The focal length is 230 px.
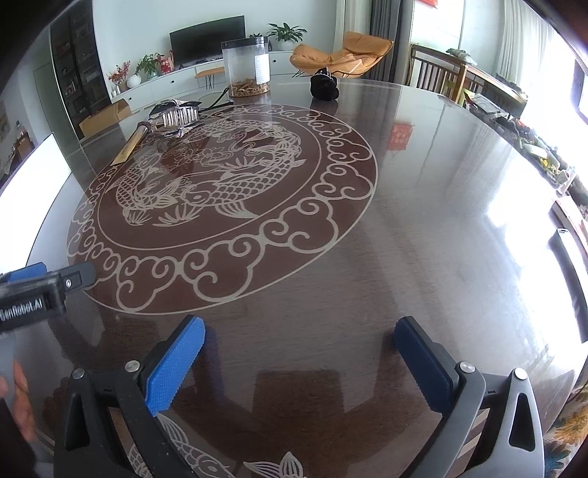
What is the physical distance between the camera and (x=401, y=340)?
0.10 meters

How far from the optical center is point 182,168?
20.7 cm

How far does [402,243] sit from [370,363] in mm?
86

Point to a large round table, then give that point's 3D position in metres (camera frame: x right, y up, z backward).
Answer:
(423, 228), at (0.098, 0.018, -0.157)

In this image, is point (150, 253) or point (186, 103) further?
point (186, 103)

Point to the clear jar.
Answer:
(247, 66)

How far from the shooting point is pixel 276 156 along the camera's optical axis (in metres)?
0.21

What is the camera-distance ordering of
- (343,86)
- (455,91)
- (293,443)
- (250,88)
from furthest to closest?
(455,91) → (343,86) → (250,88) → (293,443)

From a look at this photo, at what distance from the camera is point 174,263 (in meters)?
0.14

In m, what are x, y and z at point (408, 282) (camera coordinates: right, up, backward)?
(0.070, -0.020, -0.131)

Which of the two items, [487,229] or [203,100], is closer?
[487,229]

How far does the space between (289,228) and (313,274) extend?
39mm

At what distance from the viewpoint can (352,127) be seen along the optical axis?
0.834 feet

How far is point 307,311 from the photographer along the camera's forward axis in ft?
0.40

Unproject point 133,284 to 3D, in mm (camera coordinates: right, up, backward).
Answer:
(-117, -24, -131)

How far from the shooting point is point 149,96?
1734 millimetres

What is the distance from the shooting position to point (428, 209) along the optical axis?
0.17 meters

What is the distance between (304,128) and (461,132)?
304 mm

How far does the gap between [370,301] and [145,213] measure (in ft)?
0.64
